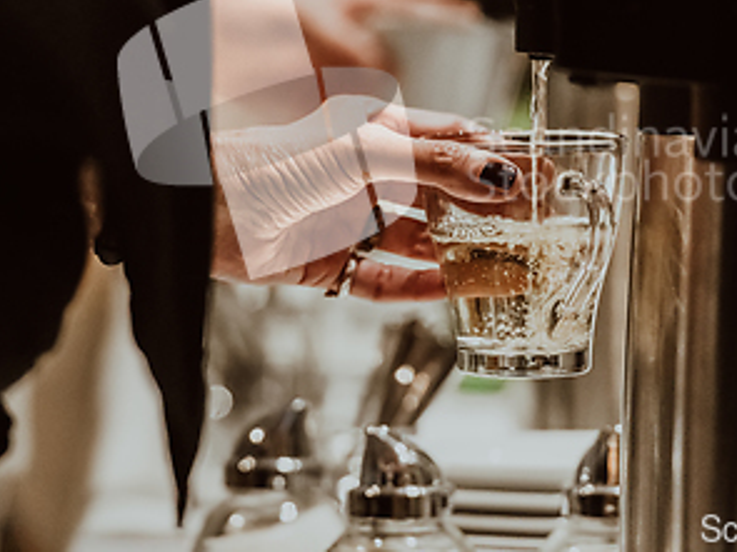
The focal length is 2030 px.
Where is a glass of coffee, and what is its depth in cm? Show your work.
Pixel: (530, 253)
Endpoints: (495, 375), (565, 131)
Span in the image = √((565 − 495)² + (375 − 131)²) = 254 px
True span ≈ 10.3 cm
Distance = focal length × true span / span in the image = 2030 × 10.3 / 254 = 82.3 cm
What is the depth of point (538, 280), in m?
0.822
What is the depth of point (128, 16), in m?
0.923
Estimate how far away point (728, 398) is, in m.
0.746
